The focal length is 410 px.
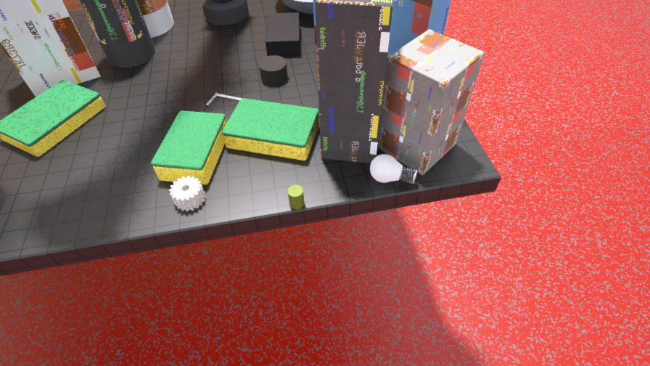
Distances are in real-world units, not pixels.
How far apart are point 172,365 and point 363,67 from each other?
89.0 cm

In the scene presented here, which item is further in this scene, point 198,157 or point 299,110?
point 299,110

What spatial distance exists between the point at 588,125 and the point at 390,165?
1.370 meters

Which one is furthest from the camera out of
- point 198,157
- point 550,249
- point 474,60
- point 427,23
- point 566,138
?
point 566,138

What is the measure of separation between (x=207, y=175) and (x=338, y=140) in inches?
6.31

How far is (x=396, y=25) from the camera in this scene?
55.6cm

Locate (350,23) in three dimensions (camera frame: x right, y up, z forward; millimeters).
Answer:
(23, 145, 370)

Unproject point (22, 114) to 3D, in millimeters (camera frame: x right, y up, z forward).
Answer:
(-402, 91, 541)

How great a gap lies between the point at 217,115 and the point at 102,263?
86.4 centimetres

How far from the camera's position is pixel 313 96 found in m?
0.594

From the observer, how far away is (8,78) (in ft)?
2.086

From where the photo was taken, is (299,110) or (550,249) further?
(550,249)

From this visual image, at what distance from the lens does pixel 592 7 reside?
204.8 cm

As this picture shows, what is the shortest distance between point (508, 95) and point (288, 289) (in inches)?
45.60

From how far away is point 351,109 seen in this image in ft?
1.460

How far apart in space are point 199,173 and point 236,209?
0.060 m

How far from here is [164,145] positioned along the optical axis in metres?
0.487

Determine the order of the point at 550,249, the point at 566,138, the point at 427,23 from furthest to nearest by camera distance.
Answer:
the point at 566,138, the point at 550,249, the point at 427,23

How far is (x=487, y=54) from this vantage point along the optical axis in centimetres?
179.5

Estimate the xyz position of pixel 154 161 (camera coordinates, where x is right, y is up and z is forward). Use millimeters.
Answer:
(-197, 25, 470)

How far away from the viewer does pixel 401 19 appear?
1.786ft

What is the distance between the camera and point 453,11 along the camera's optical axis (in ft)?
6.710

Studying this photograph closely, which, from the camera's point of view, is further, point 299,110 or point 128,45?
point 128,45
